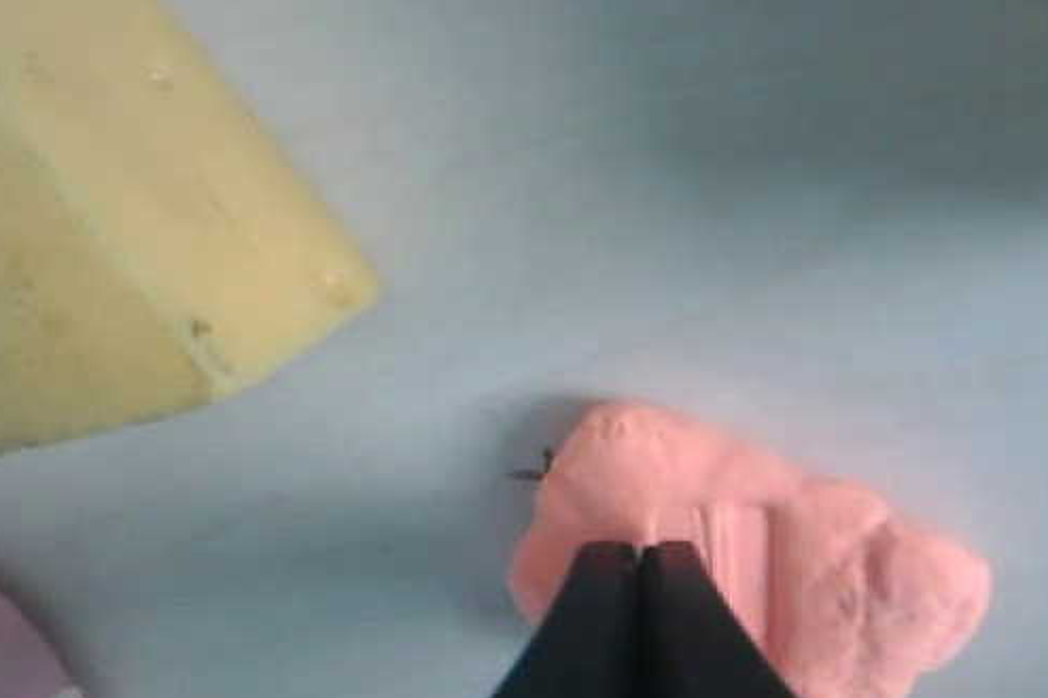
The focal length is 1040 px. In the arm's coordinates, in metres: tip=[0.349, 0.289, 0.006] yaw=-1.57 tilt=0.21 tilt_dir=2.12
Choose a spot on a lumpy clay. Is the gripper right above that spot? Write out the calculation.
Lumpy clay: pixel (845, 582)
Spot straight below the gripper: (673, 486)
Offset right in the image ≈ 0.023 m
Offset up in the image ≈ -0.001 m
Image right, in the arm's axes = (cos(yaw), sin(yaw)) = (cos(-1.57), sin(-1.57)) = (0.001, -1.000)
Image up, in the arm's axes = (-sin(yaw), cos(yaw)) = (1.000, 0.001)
Move = offset right * image right + offset up * image up = 0.023 * (0.001, -1.000) + (-0.001) * (1.000, 0.001) = (-0.001, -0.023) m
Target = tip + move = (0.349, 0.289) + (-0.001, -0.023) = (0.348, 0.266) m
Distance to move = sqrt((-0.001)^2 + (-0.023)^2) = 0.023 m
Lined up (within 0.02 m)? 0.023 >= 0.02, so no
